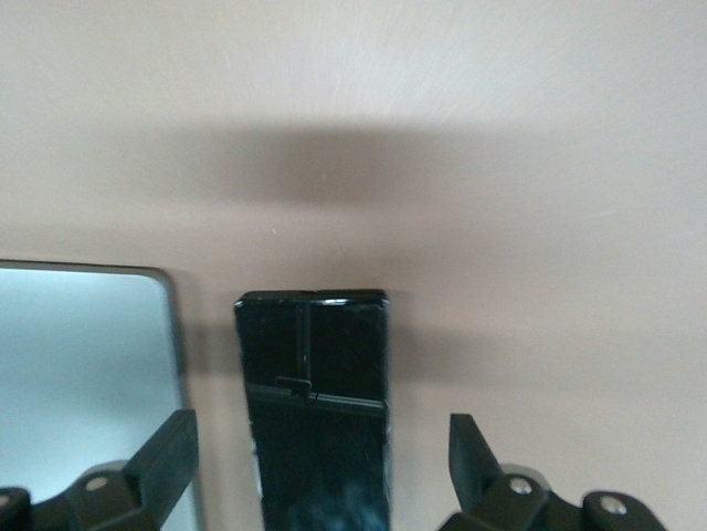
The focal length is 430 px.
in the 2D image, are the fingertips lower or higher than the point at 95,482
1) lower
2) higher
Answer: 2
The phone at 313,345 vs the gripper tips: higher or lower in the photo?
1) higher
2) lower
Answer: 1
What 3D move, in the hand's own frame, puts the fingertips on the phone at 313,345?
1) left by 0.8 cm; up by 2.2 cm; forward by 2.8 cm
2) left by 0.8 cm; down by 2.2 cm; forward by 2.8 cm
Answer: 1
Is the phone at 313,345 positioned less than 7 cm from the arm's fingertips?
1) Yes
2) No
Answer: 1
